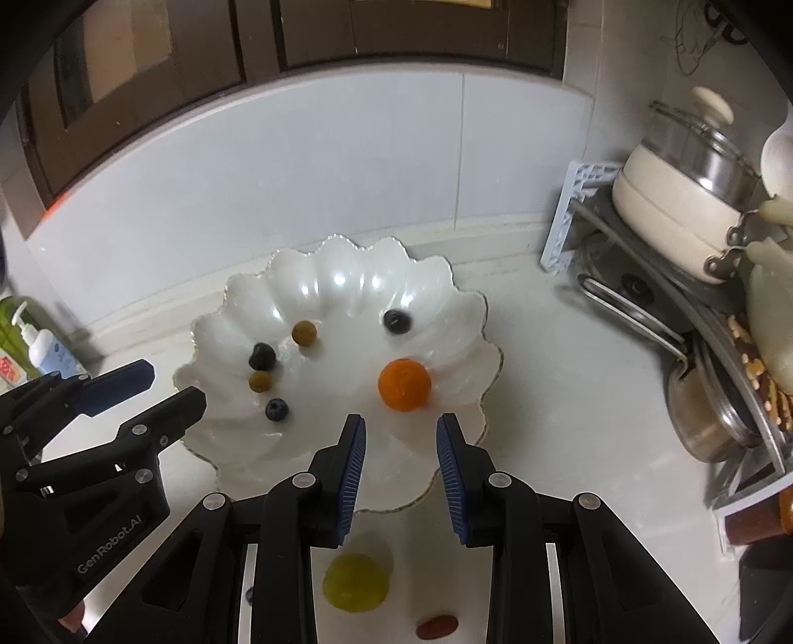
If this photo were mirrored horizontally, which would appear on the right, the small orange fruit @ 403,383 or the blueberry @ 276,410?
the blueberry
Poking the blueberry so it drifts away from the small orange fruit @ 403,383: left or right side, as the camera sees it?
right
